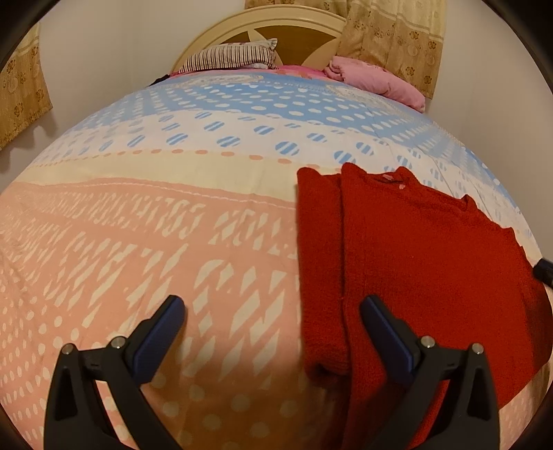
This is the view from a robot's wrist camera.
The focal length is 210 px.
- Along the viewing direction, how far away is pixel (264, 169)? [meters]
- 0.208 meters
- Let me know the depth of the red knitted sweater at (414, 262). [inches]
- 5.1 inches
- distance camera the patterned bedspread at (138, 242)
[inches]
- 5.5 inches
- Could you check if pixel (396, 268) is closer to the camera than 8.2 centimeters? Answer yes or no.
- no
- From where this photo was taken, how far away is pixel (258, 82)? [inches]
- 22.8 inches
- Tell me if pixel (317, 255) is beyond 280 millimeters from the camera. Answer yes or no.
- no
